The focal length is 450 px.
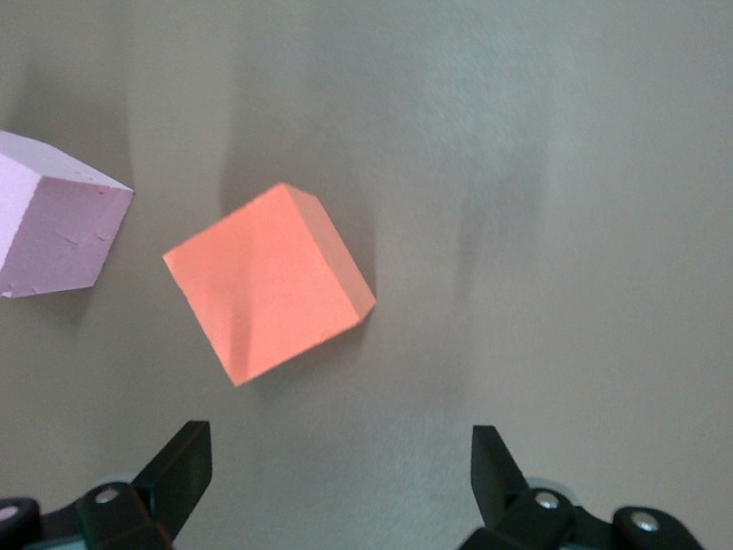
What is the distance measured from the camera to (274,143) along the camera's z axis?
0.755ft

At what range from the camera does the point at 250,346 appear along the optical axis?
0.18 meters

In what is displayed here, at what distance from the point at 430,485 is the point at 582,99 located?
21.0 centimetres

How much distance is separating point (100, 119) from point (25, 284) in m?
0.10

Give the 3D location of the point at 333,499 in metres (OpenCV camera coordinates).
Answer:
(-0.020, 0.121, 0.245)

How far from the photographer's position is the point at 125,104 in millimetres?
238

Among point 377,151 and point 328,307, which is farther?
point 377,151

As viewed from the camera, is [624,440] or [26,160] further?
[624,440]

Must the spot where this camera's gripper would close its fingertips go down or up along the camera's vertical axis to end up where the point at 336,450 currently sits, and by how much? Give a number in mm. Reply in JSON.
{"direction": "down", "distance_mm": 31}

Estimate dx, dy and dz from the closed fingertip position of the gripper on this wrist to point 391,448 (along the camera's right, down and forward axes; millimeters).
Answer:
(22, 28, 74)

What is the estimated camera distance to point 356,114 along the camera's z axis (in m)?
0.22

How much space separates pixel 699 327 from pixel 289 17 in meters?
0.25

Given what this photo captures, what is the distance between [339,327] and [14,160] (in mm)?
152

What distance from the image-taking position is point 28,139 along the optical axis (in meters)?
0.23

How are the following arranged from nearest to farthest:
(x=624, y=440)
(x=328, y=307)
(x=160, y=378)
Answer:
(x=328, y=307)
(x=624, y=440)
(x=160, y=378)

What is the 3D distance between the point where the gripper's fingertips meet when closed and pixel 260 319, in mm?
60

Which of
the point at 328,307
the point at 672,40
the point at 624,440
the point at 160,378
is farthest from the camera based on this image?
the point at 160,378

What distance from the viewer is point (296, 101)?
0.743ft

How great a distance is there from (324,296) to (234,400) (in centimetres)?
10.8

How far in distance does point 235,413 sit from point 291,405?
0.03 metres

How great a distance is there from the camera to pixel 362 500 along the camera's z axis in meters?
0.24

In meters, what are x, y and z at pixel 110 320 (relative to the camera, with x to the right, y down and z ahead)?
(-0.148, 0.023, 0.251)

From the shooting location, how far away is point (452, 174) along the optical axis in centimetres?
22.1

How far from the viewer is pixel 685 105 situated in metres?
0.20

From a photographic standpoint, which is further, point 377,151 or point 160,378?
point 160,378

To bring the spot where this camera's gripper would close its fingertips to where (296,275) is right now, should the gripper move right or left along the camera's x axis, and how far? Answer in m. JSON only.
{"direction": "left", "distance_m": 0.019}

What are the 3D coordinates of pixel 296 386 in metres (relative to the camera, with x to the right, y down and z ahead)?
(-0.040, 0.058, 0.241)
